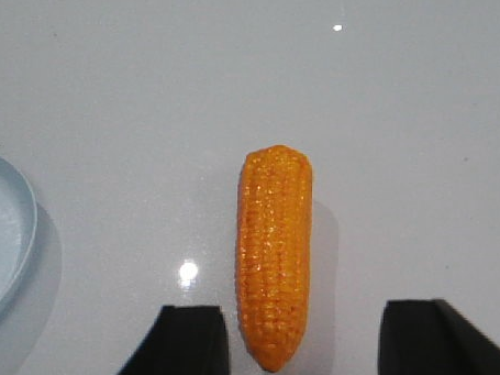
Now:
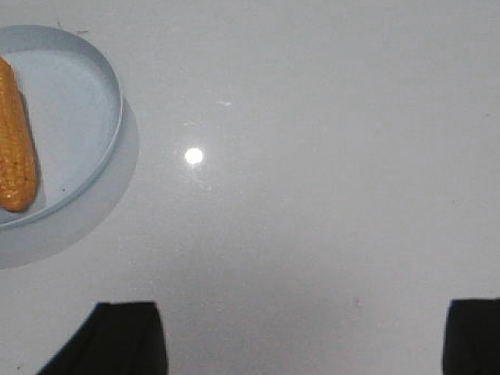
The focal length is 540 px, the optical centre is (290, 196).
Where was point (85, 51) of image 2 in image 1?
out of view
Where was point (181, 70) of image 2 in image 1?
[111, 177]
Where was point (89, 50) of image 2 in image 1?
[1, 166]
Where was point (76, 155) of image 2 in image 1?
out of view
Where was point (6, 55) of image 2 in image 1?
out of view
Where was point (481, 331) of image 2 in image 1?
on the gripper
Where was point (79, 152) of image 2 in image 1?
out of view
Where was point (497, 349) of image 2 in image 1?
on the gripper
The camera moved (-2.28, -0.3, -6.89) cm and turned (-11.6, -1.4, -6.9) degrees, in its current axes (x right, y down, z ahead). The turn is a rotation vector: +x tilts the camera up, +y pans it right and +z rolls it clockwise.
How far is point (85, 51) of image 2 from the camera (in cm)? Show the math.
Same point in image 1: out of view, so can't triangulate
Estimated depth: about 45.5 cm
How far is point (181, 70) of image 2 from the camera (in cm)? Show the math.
Same point in image 1: (111, 177)
Lens distortion: small
Without the rotation = (111, 177) rotated by (11.6, 1.4, 6.9) degrees = (130, 45)
Disparity in x = 130 - 181 = -51 px
Pixels from centre = 130 - 290 = -160 px
Depth = (focal length * move right - pixels from centre * move ahead) / disparity = (540 * (-2.28) - (-160) * (-6.89)) / (-51) = (-1231.2 - 1102.4) / (-51) = -2333.6 / (-51) = 45.8 cm
